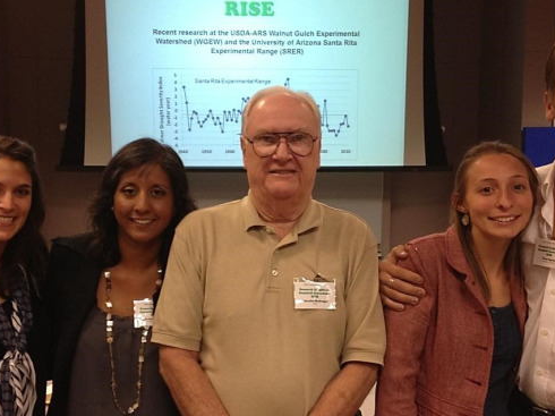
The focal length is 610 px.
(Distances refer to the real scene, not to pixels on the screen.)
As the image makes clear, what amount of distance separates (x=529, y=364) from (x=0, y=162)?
1.46 m

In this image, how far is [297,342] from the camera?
1.44 meters

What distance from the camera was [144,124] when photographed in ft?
13.7

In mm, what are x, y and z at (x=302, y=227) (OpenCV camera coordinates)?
(64, 48, 1533)

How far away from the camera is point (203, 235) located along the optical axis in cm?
153

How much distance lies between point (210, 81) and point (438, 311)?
300cm

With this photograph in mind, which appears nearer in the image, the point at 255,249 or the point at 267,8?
the point at 255,249

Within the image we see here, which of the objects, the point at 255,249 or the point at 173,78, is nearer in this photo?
the point at 255,249

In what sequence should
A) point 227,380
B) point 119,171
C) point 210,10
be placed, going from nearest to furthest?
point 227,380 < point 119,171 < point 210,10

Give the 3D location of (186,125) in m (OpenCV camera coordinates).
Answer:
(-0.63, -0.57, 4.20)

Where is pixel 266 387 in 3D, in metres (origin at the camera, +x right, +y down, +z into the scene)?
(-0.03, 0.42, 1.42)

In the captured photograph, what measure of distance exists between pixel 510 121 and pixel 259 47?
1.83m

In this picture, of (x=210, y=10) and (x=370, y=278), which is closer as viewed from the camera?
(x=370, y=278)

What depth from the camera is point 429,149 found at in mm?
4352

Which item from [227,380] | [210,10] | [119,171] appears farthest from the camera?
[210,10]

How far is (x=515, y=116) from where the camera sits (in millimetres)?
4219

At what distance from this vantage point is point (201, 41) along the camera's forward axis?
163 inches

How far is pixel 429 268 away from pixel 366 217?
3001 millimetres

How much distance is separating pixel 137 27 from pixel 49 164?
1.24 metres

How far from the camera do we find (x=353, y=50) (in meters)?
4.22

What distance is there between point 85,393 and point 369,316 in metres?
0.77

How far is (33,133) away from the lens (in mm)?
4504

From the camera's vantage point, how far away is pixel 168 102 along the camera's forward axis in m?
4.16
